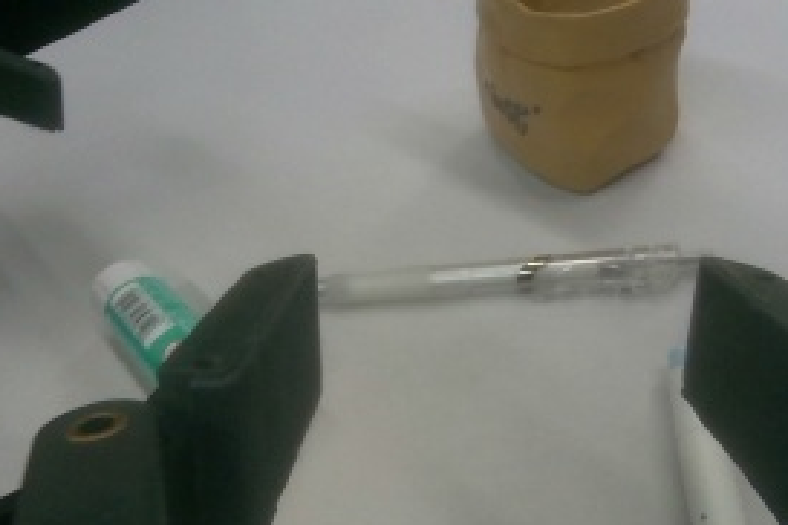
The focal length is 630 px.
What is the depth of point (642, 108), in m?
0.229
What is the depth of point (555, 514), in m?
0.169
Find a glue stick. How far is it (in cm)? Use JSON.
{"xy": [151, 318], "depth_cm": 21.0}
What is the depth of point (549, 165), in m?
0.248
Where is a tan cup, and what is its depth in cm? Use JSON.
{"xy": [581, 36], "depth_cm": 20.2}
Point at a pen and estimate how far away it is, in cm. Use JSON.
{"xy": [633, 269], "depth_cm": 21.6}
